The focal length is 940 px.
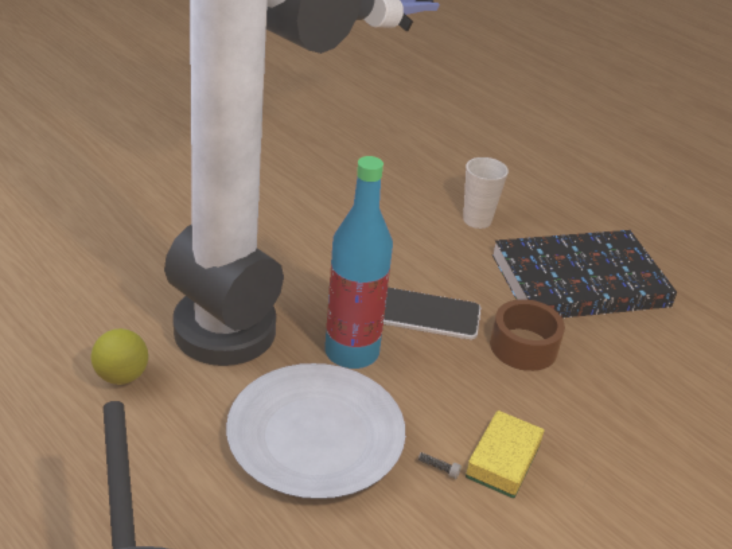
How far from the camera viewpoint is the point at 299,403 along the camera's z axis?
1.20 meters

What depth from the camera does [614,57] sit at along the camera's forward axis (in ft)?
6.96

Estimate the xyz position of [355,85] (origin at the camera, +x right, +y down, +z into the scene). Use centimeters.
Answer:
(-2.1, -38.4, 190.9)

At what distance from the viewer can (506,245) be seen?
1.47 meters

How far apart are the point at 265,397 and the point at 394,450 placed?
0.596 ft

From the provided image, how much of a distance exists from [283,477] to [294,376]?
162 mm

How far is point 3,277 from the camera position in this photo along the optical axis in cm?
135.3

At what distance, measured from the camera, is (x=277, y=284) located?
123.7 cm

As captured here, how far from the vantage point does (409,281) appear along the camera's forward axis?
1422mm

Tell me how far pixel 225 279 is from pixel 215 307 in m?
0.04

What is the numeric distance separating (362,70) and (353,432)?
1.01 meters

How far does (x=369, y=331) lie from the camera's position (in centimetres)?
122.9

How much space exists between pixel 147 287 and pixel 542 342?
56.9 cm

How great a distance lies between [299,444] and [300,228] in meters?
0.46

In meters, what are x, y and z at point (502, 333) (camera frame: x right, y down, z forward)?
(0.186, 0.080, 1.277)

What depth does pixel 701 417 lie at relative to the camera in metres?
1.25

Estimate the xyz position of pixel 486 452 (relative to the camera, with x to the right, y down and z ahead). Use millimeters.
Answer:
(144, 214, 1125)

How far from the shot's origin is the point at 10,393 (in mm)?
1181
